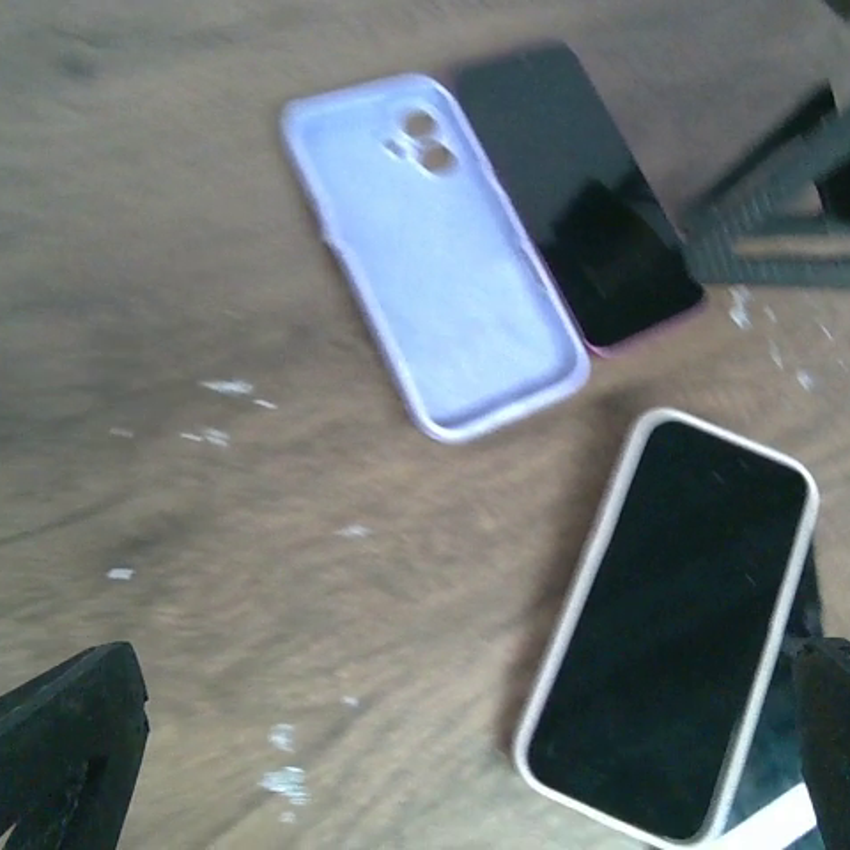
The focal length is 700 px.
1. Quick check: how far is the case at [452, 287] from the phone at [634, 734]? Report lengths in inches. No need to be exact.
7 in
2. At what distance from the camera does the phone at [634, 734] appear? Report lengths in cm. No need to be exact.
25 cm
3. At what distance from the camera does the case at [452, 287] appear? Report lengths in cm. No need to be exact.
29 cm
